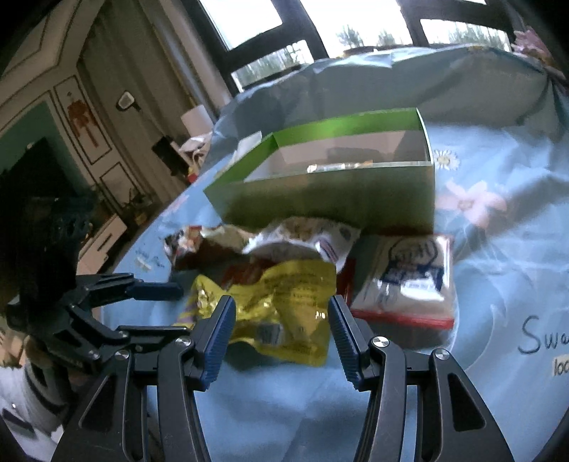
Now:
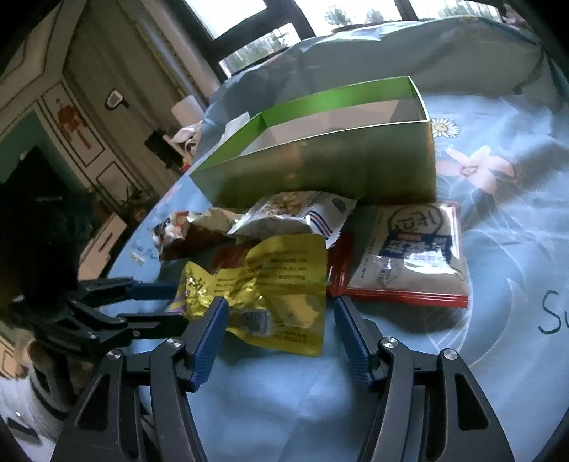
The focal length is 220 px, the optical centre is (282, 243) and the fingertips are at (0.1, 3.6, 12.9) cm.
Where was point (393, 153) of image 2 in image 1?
[397, 190]
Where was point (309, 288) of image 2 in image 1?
[318, 307]
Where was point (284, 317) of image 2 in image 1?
[294, 331]
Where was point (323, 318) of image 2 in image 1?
[329, 333]
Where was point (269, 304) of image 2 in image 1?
[282, 318]
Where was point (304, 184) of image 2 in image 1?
[312, 211]
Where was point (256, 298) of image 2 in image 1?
[271, 313]
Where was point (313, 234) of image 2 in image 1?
[324, 260]
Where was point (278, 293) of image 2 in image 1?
[291, 310]
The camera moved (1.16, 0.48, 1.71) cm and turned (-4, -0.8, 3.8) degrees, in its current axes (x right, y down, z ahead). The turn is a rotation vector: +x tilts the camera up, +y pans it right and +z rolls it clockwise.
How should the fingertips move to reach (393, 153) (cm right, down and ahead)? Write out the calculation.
Match in image 1: (397, 190)
Lens distortion: too large to triangulate
Estimated depth ≈ 13.0 cm
Right of the camera ≈ 7.7 cm
Down from the camera ≈ -6.3 cm
From the fingertips = (right, down, depth) − fingertips = (7.7, -6.3, 13.0) − (0.1, 3.6, 12.9) = (7.6, -9.9, 0.1) cm
Would closing now pinch that exact spot? no
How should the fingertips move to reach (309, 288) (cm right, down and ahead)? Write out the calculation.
Match in image 1: (318, 307)
Lens distortion: small
With the camera's turn undone = (318, 307) rotated by (4, 0.8, -3.8) degrees = (324, 288)
Disparity in x = 324 − 309 = 15 px
Pixels from centre = 324 − 282 = 42 px
Depth = (focal length × move right − pixels from centre × move ahead) ÷ disparity = (220 × 1.16 − 42 × 1.71) ÷ 15 = (255.2 − 71.82) ÷ 15 = 183.38 ÷ 15 = 12.2 cm
Right of the camera = (x − centre x) × depth ÷ focal length = (309 − 282) × 12.2 ÷ 220 = 1.5 cm
Down from the camera = (y − centre y) × depth ÷ focal length = (288 − 243) × 12.2 ÷ 220 = 2.5 cm
From the fingertips = (right, down, depth) − fingertips = (1.5, 2.5, 12.2) − (0.1, 3.6, 12.9) = (1.4, -1.1, -0.7) cm
Would closing now pinch that exact spot? maybe
